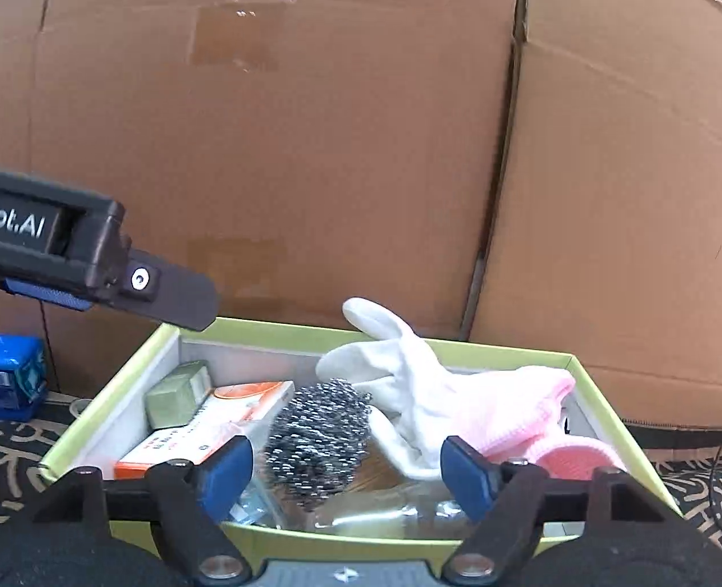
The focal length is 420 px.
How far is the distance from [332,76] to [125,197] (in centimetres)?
15.9

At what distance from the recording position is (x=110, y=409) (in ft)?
0.566

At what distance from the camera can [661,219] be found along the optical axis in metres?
0.275

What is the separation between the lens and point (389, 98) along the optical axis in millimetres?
246

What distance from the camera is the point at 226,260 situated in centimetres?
27.5

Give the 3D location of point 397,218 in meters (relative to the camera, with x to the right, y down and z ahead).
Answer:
(0.023, -0.049, 0.273)

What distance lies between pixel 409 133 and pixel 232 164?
0.370 feet

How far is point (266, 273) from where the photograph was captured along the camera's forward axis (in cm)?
28.0

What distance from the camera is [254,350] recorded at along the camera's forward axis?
0.890 feet

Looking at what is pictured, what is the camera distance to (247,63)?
0.764ft

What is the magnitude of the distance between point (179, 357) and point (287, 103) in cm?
17.7

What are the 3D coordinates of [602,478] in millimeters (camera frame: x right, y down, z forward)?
(55, 40, 77)

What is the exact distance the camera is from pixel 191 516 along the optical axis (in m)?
0.065

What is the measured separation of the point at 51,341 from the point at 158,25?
0.858 ft

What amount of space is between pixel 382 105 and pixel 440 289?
130mm

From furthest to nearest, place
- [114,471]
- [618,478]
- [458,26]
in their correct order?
[458,26] > [114,471] > [618,478]

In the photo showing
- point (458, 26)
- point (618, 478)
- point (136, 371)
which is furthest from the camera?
point (458, 26)

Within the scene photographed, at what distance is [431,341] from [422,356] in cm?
4.0

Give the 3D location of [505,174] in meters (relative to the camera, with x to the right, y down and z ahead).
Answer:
(0.096, -0.080, 0.263)

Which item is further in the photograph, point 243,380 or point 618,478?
point 243,380

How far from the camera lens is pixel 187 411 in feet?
0.733

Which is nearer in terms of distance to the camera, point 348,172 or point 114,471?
point 114,471

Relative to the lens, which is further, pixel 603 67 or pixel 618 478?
pixel 603 67
